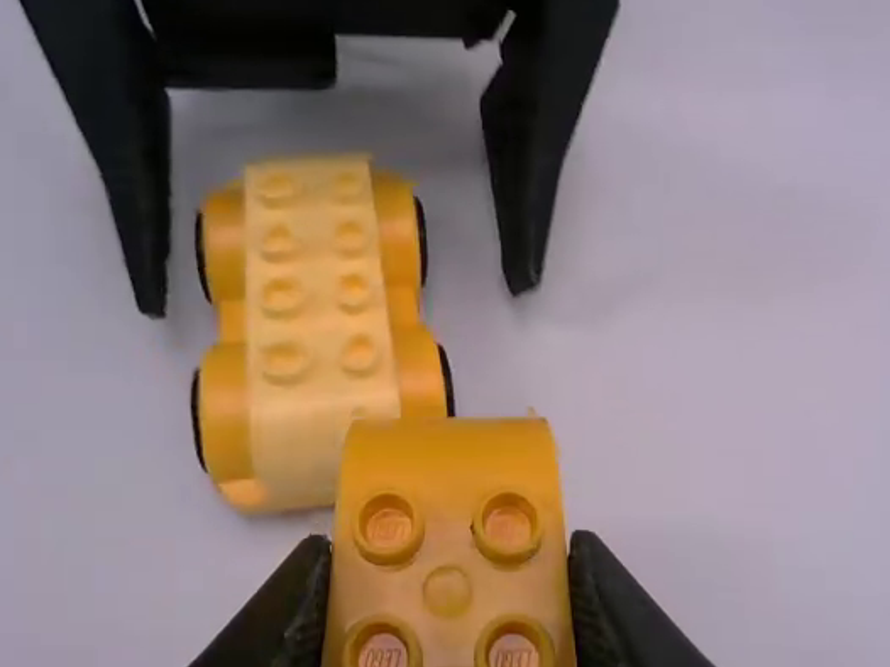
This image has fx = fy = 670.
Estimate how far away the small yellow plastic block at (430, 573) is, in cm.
9.2
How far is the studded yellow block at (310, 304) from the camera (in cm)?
16.8
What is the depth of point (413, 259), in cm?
17.8
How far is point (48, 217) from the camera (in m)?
0.202
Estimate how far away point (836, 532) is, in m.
0.180
